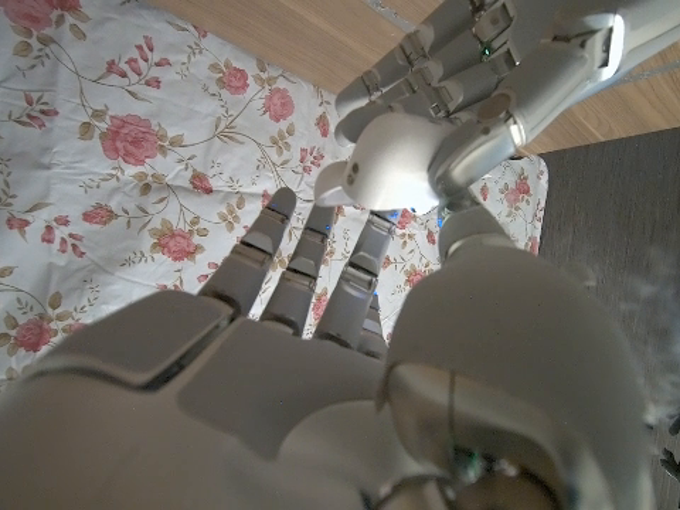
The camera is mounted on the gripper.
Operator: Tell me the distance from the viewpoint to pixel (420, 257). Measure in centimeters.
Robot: 86.4
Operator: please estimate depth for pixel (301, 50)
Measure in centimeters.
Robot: 59.1
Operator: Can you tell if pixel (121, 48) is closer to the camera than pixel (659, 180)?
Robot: yes
